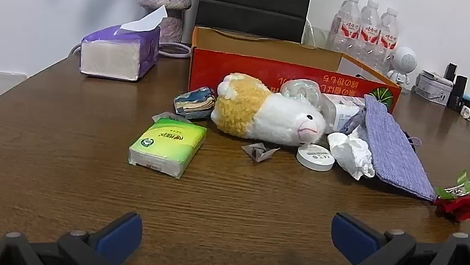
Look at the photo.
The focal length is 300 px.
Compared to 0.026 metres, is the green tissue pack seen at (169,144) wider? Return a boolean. True
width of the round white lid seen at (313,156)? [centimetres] About 3.9 centimetres
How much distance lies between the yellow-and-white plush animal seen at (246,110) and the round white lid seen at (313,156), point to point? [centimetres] About 8.2 centimetres
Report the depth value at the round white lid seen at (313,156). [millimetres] About 295 millimetres
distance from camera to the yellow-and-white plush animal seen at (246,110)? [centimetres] About 29.3 centimetres
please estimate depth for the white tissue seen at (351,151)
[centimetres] About 27.4 centimetres
